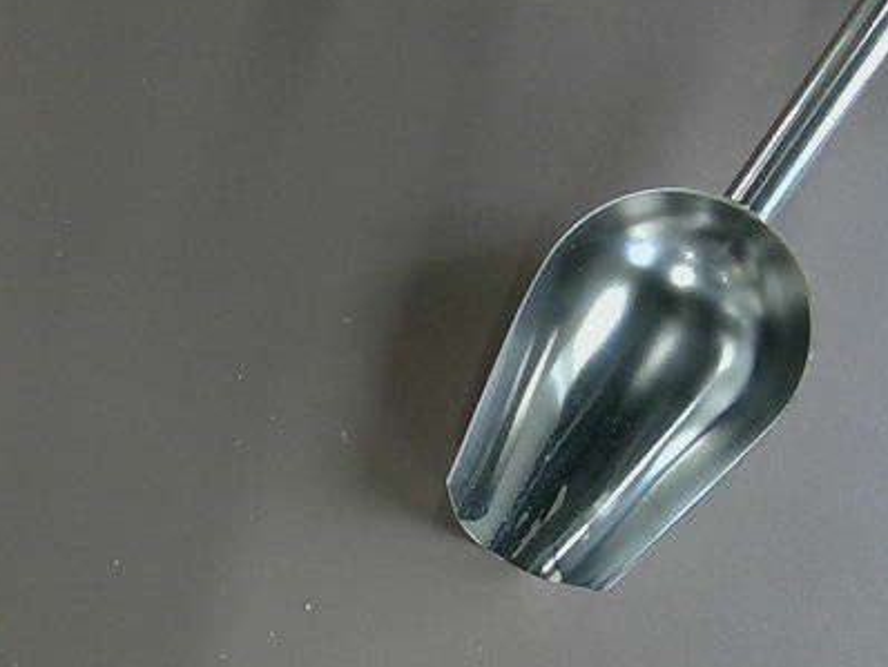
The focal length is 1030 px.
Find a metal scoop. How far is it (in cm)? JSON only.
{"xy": [652, 355], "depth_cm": 36.2}
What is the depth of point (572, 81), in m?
0.385
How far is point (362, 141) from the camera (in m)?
0.379
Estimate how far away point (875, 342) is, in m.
0.392
